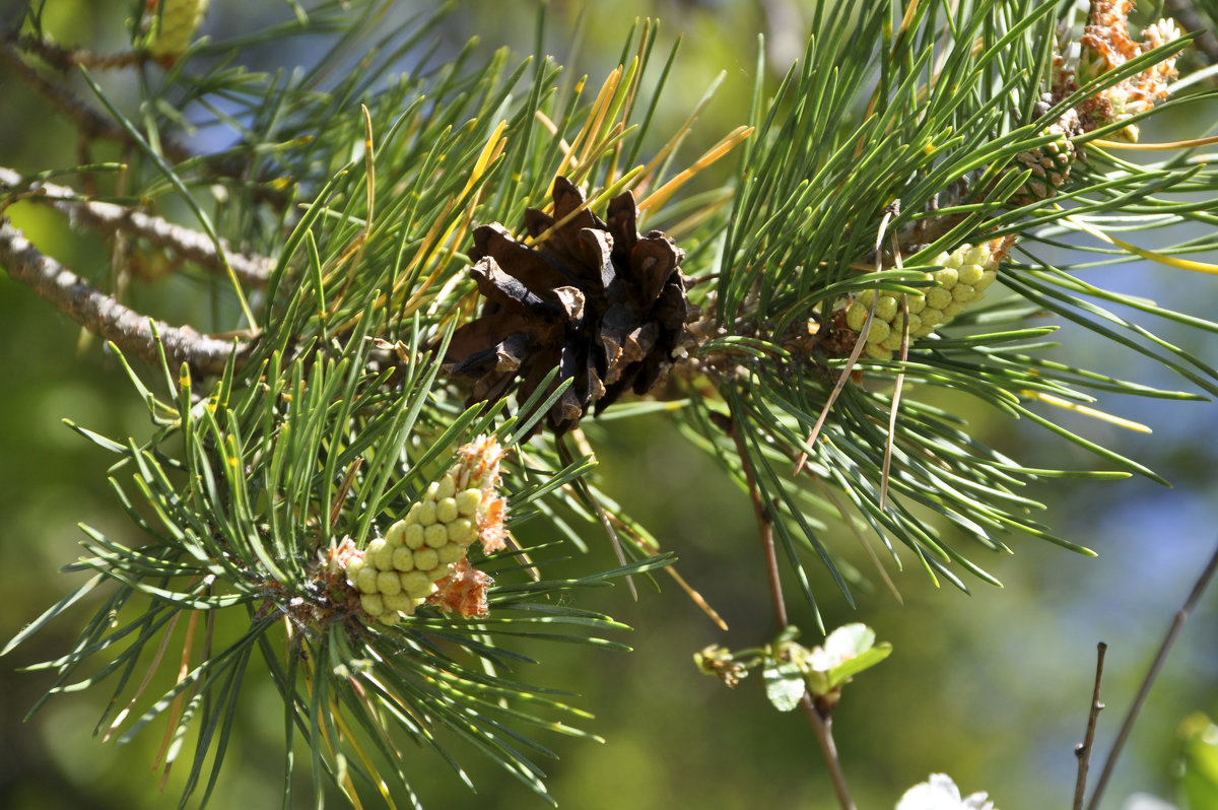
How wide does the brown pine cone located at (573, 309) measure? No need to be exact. About 42 millimetres across.
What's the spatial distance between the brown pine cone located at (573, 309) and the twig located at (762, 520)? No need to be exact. About 63 millimetres apart.
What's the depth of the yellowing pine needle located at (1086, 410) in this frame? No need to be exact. About 210 millimetres.
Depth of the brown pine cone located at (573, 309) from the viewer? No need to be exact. Depth: 204 millimetres.
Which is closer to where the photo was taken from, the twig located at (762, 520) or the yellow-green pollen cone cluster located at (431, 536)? I'd say the yellow-green pollen cone cluster.
